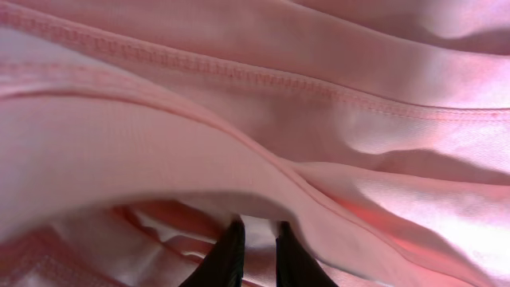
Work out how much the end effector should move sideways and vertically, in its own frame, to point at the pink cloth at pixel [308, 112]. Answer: Shift 1.8 centimetres right and 4.4 centimetres up.
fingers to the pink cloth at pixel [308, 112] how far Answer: I'd put it at 4.9 centimetres.
